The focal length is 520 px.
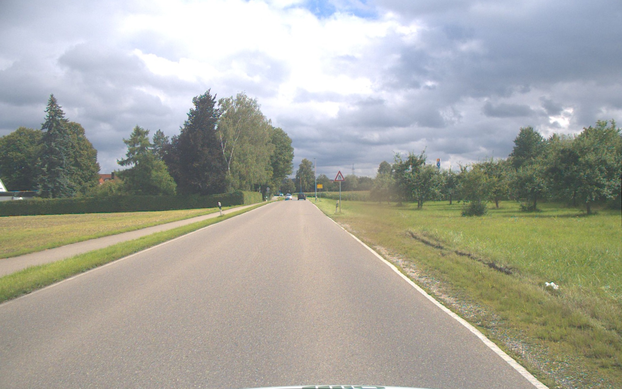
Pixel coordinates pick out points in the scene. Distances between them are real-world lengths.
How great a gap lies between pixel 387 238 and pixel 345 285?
9.04m

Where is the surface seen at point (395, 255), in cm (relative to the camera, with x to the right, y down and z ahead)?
(201, 155, 1327)

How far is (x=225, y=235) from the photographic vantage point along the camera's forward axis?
62.1 ft

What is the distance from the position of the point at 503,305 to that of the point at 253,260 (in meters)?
6.08

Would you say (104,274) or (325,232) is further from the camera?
(325,232)

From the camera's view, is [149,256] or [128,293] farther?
[149,256]

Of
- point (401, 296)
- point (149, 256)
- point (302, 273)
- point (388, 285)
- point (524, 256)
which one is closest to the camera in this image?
point (401, 296)

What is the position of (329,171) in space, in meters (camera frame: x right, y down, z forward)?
(1.01, -1.36, 37.88)

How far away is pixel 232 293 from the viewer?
314 inches

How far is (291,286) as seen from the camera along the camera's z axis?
863 cm

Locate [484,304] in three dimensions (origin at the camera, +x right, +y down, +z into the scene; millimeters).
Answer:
(2427, 1563, 7554)

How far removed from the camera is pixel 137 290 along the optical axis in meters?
8.39

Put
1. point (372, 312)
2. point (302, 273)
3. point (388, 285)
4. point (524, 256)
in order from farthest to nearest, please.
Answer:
point (524, 256)
point (302, 273)
point (388, 285)
point (372, 312)

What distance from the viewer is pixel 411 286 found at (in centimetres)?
874

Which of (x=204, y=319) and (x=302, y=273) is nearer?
(x=204, y=319)

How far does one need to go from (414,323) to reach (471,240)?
9733 millimetres

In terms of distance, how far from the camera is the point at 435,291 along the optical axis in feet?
27.5

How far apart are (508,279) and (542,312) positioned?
2.40 metres

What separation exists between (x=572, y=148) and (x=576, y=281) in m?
37.9

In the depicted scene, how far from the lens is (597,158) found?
41.9 m

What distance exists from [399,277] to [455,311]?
8.31 feet

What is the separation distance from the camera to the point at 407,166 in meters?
61.3

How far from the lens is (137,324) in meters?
6.18
